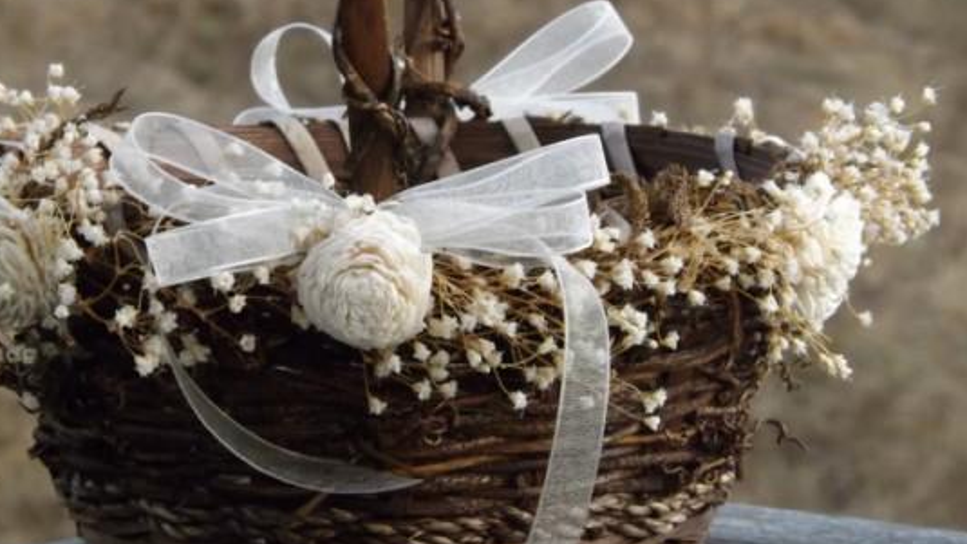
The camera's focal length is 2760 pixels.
Question: How far off is the ribbon tail at (570,447) from whoever took this picture? Reply in plain English.
Answer: 0.764m.

